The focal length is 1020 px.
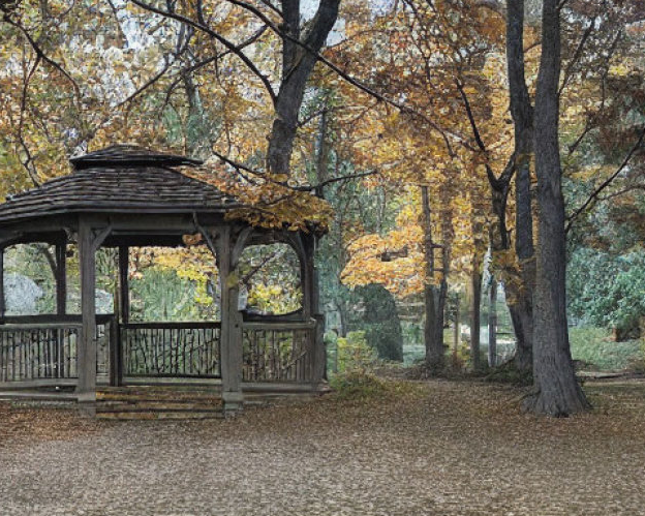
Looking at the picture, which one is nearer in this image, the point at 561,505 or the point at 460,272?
the point at 561,505

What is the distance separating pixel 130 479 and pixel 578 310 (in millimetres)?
20239

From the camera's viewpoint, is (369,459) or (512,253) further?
(512,253)

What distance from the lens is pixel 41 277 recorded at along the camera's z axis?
26.4 meters

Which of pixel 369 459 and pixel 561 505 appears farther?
pixel 369 459

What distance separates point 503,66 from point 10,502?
647 inches

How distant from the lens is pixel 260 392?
14.2 m

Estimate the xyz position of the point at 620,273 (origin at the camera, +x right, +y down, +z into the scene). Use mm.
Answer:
(6649, 346, 22724)

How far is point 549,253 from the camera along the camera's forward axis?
1284cm

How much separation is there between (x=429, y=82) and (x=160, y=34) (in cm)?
989

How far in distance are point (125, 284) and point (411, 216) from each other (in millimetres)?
7807

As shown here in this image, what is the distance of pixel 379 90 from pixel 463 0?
2.81 m

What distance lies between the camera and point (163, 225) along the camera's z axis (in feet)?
44.3

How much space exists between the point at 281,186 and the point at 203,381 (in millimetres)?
4265

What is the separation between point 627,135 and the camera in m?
17.6

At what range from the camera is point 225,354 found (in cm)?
1362

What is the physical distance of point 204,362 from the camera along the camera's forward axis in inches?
619

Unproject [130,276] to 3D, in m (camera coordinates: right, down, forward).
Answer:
(-4.22, 0.41, 22.66)

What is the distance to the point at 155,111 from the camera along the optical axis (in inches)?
697

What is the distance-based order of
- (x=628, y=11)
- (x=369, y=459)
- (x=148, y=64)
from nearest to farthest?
1. (x=369, y=459)
2. (x=628, y=11)
3. (x=148, y=64)

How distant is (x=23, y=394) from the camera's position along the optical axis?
46.9 feet

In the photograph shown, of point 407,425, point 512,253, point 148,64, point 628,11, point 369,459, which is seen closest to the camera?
point 369,459

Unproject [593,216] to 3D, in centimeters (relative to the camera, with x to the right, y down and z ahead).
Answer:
(654, -100, 2460)
